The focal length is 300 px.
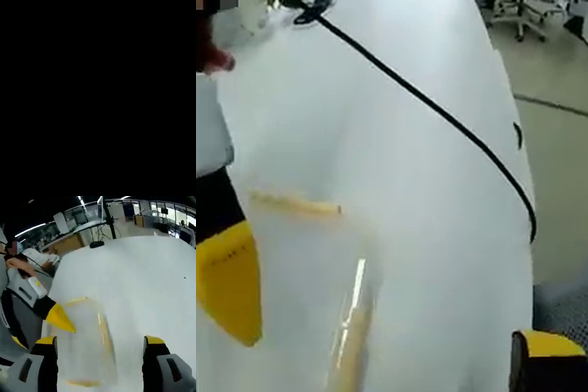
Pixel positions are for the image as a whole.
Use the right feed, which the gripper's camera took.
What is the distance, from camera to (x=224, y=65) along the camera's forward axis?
141 mm

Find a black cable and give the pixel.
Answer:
(422, 98)

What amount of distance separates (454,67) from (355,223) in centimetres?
31.6

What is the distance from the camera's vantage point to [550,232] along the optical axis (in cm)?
124.8

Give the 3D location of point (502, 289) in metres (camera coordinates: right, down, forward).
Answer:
(0.094, 0.078, 0.230)

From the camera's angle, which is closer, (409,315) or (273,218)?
(409,315)

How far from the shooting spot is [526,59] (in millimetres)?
2182

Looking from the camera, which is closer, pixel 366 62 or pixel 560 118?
pixel 366 62

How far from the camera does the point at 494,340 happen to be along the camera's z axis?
0.204m

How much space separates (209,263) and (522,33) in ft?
10.336

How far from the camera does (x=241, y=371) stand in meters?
0.179

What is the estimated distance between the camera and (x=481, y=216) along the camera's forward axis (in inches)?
10.75

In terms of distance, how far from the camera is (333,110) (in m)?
0.360

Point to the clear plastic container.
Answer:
(278,333)

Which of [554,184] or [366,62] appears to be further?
[554,184]

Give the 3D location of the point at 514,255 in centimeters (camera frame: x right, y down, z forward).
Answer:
(11.0, 5.3, 24.9)

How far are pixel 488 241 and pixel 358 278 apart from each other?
0.389 ft

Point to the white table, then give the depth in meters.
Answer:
(405,137), 0.333 meters

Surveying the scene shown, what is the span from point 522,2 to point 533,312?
3.370 m

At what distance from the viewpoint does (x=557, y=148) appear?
61.29 inches
